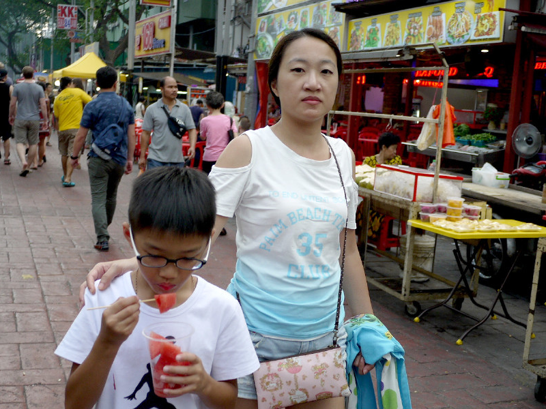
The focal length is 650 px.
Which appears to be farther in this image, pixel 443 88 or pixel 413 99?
pixel 413 99

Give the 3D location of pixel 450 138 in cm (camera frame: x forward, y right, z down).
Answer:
(692, 185, -69)

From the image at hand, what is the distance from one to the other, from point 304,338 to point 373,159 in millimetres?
6034

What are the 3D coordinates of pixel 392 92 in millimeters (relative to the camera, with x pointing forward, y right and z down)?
(17721, 3210, -3013)

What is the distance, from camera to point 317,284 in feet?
7.43

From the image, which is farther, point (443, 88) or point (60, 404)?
point (443, 88)

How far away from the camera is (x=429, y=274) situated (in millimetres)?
6599

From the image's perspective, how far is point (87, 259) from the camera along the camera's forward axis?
22.7 feet

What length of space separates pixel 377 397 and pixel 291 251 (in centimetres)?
61

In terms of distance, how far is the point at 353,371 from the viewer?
7.77 ft

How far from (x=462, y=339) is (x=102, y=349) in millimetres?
4405

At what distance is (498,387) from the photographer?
15.0 feet

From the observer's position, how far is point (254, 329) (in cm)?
225

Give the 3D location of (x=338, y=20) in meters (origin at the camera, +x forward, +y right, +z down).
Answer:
(14.39, 1.44, -4.02)

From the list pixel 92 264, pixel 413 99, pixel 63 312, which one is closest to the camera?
pixel 63 312

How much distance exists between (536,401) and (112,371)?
3549mm

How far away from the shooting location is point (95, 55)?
82.7 feet

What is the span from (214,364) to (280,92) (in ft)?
3.36

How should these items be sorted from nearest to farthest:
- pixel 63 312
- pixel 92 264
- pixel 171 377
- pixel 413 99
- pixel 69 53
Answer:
1. pixel 171 377
2. pixel 63 312
3. pixel 92 264
4. pixel 413 99
5. pixel 69 53

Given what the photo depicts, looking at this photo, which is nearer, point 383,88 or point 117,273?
point 117,273

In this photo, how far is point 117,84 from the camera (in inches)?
333

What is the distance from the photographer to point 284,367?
2205 millimetres

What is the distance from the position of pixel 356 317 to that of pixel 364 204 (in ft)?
15.7
